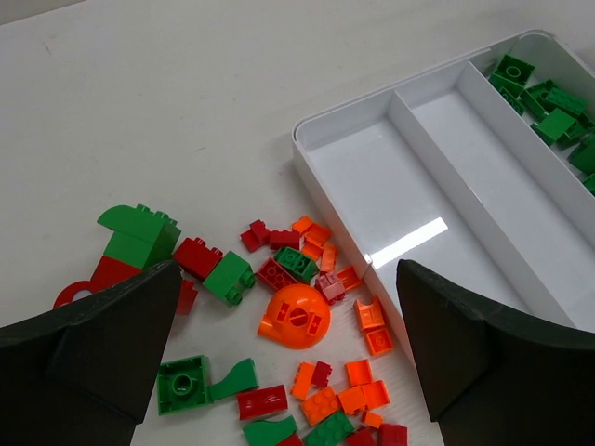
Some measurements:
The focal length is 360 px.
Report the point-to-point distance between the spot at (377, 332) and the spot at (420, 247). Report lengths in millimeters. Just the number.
79
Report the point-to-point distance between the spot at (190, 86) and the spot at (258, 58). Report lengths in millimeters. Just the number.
80
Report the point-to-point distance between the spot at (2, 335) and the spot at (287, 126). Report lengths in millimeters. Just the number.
305
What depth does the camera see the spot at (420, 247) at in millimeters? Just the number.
294
